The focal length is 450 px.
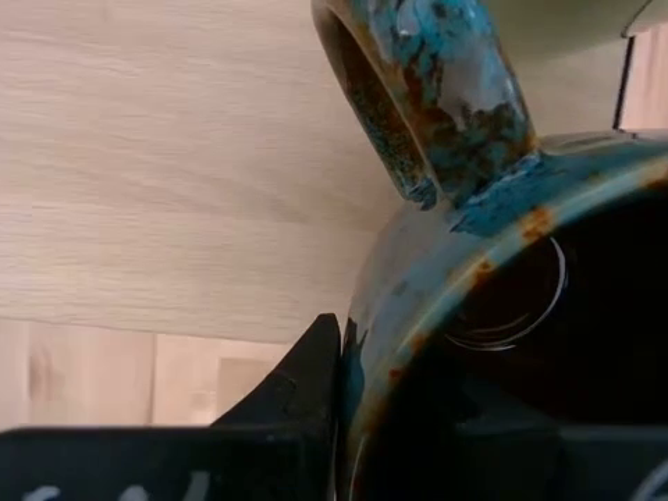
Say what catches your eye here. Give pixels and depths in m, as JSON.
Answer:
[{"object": "handle", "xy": [433, 98], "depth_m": 0.067}]

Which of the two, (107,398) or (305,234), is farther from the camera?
(107,398)

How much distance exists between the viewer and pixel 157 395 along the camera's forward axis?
1.074ft

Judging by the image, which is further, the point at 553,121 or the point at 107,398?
the point at 107,398

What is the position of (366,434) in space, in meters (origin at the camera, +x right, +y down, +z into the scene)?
(0.005, 0.028, 0.068)

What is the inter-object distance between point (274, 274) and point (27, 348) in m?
0.26

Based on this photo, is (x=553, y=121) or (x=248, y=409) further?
(x=553, y=121)

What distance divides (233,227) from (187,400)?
21.1 centimetres

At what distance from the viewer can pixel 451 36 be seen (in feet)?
0.21

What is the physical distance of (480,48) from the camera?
0.07 meters

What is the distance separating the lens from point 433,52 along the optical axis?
0.212 ft

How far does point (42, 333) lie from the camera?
31.7cm

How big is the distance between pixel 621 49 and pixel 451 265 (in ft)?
0.54

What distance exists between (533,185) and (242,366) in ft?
0.96

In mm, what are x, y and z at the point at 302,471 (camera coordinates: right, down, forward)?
(-3, 20, 41)

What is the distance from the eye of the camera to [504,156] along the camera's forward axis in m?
0.07

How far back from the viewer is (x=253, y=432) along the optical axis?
35mm

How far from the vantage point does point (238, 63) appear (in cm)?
16.3
